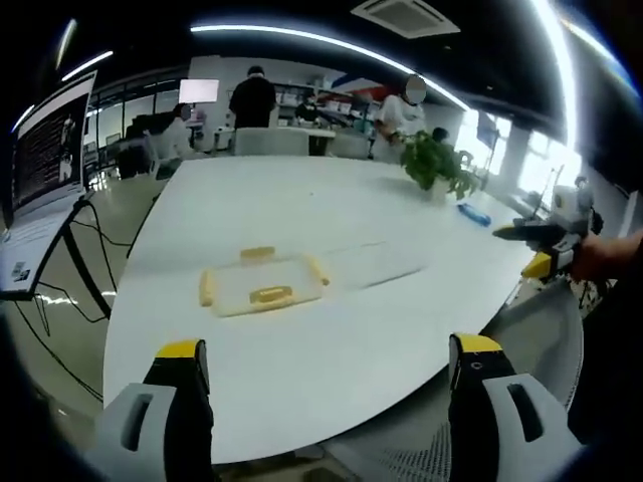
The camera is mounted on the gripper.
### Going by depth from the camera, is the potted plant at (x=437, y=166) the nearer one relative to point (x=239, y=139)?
Yep.

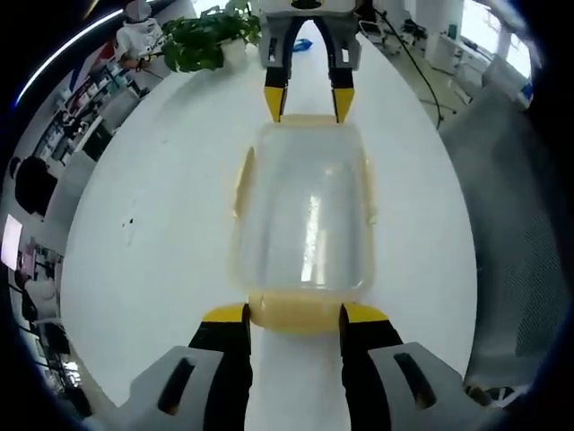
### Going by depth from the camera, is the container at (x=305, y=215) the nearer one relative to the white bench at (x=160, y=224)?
Yep.

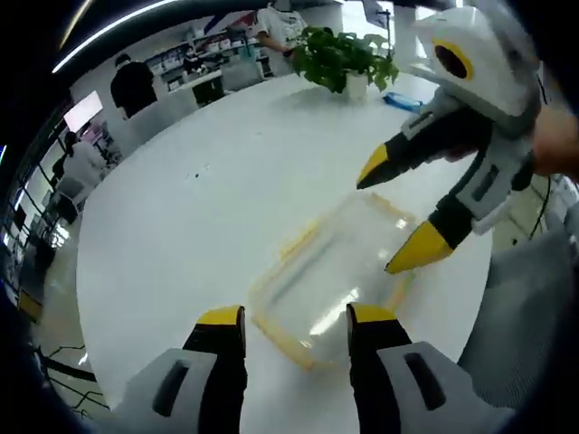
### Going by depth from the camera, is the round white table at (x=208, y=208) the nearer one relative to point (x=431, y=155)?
Nope.

